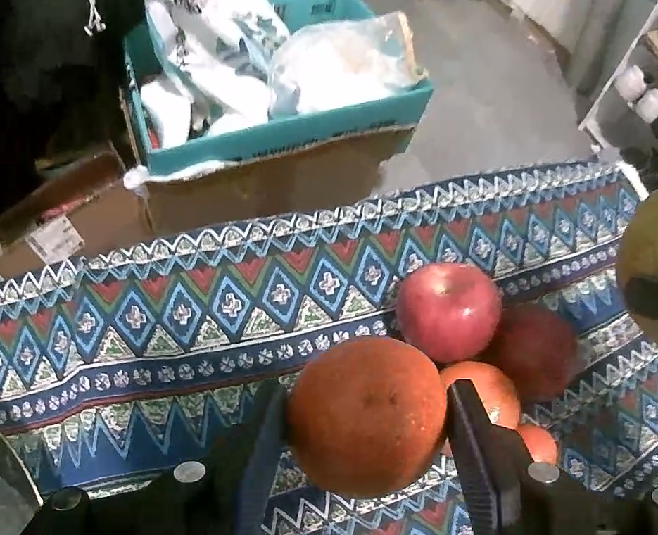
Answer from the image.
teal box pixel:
column 288, row 126
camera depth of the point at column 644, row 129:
93.1 cm
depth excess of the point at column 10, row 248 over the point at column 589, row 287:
16.3 cm
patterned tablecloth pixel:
column 155, row 323
